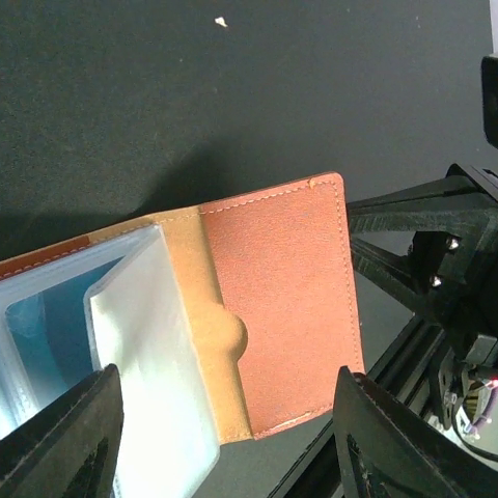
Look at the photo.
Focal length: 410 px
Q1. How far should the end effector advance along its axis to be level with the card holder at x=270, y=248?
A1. Roughly 6.7 cm

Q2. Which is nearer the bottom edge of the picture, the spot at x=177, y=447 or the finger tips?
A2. The spot at x=177, y=447

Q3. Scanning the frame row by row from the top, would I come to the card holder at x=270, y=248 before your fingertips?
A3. Yes

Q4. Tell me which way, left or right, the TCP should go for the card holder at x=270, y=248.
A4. Right

